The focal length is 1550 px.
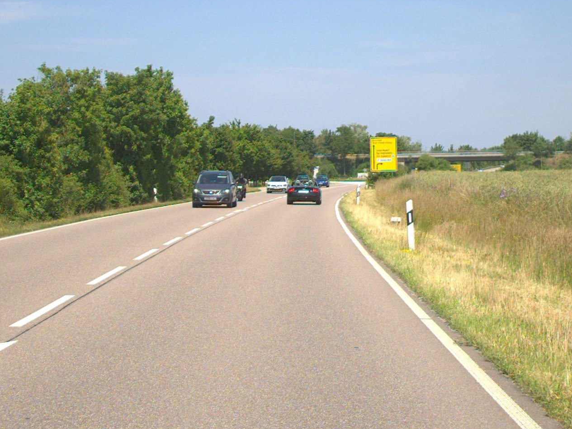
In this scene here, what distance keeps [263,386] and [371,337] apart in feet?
11.5

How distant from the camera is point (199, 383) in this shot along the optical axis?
11205mm

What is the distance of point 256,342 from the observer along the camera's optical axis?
14.0m

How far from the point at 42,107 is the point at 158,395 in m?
43.7

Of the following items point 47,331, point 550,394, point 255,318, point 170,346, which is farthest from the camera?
point 255,318

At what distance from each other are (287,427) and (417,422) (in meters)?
0.83

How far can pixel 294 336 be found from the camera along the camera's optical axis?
569 inches

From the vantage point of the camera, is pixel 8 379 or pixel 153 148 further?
pixel 153 148

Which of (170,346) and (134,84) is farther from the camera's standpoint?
(134,84)

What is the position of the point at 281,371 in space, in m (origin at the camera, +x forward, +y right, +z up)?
(11.94, -0.04, -1.20)

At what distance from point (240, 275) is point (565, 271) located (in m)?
4.90

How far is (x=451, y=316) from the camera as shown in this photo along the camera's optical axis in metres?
16.6

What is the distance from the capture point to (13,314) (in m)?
16.3

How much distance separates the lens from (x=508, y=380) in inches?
455

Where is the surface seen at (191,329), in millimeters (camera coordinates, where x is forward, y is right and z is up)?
(14996, -911, -1102)

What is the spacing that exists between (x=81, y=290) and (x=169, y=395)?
8.93 meters

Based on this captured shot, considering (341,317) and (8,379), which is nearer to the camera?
(8,379)

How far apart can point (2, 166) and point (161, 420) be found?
143ft

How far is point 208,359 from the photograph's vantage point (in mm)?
12702

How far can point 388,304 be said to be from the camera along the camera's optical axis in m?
18.1

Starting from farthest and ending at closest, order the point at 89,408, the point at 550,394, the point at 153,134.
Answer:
the point at 153,134
the point at 550,394
the point at 89,408

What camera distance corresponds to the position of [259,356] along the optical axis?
1285cm

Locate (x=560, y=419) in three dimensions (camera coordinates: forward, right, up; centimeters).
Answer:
(976, 173, -128)
